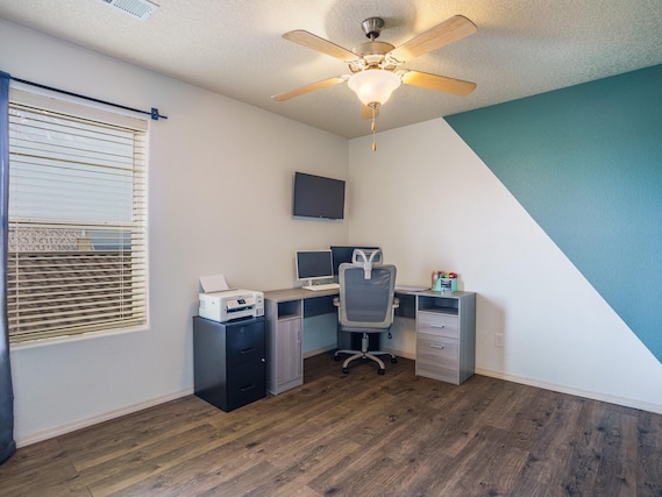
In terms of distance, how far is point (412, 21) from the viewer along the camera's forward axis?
7.22ft

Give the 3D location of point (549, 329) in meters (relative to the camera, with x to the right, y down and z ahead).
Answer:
(1.96, 0.73, 3.26)

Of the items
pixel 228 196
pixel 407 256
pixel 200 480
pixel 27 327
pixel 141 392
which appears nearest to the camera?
pixel 200 480

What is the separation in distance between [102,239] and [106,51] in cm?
132

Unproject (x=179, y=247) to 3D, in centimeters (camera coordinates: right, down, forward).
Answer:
(-125, -1, 307)

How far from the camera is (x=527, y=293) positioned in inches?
133

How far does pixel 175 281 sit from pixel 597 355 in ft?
11.6

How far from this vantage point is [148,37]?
2.42 metres

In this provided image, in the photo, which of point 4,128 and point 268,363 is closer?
point 4,128

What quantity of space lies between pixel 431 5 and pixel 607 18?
1069 mm

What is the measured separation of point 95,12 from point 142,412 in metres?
2.70

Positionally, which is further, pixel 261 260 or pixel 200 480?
pixel 261 260

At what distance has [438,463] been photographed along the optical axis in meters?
2.17

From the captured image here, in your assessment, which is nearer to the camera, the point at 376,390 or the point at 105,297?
the point at 105,297

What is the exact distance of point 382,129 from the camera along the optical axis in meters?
4.38

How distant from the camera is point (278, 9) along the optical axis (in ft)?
6.93

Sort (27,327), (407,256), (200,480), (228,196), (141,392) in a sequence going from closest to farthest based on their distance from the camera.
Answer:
(200,480) < (27,327) < (141,392) < (228,196) < (407,256)

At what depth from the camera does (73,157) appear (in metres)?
2.58

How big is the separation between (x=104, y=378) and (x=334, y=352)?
2.42 metres

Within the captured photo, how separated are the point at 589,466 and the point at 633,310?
1394mm

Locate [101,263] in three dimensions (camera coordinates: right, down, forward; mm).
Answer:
(-1665, 111, 2701)

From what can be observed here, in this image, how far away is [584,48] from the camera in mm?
2481

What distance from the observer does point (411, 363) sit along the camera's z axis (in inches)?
157
